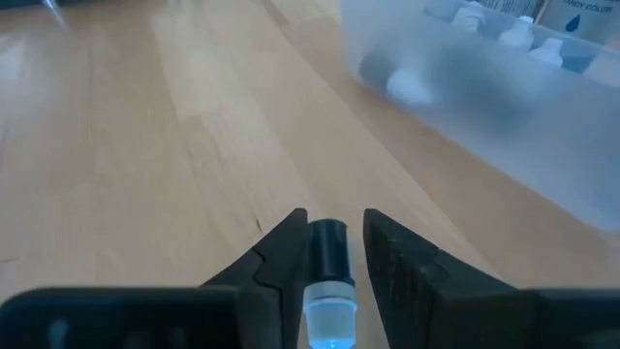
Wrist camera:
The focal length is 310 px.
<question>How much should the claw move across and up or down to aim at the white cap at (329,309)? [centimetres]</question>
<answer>0.5 centimeters to the left; 1.0 centimeters down.</answer>
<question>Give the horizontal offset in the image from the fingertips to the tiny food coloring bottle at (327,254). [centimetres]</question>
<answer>0.5 centimeters to the left.</answer>
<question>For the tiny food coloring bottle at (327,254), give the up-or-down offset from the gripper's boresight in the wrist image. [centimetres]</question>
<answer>0.1 centimeters down.</answer>
